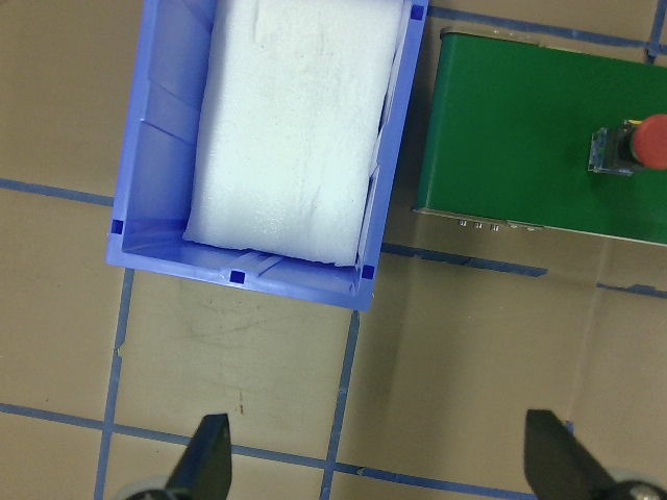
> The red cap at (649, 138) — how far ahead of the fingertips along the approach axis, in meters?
about 0.193 meters
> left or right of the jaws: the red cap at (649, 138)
right
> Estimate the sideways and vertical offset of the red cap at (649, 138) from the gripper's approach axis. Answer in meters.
0.210 meters right and 0.119 meters up
